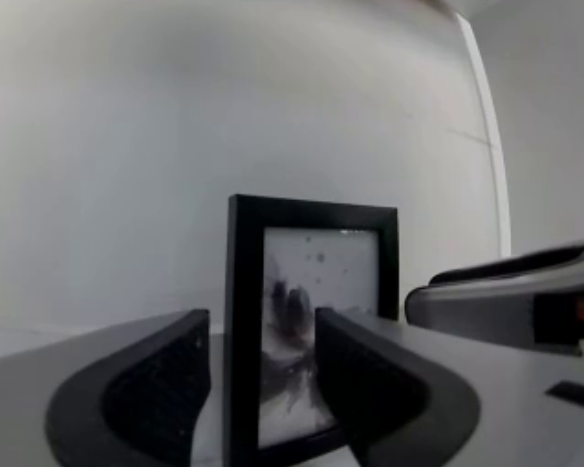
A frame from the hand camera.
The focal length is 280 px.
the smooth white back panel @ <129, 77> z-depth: 6.5 in.
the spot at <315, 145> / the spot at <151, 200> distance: 5.7 in.
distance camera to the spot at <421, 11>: 13.0 in.
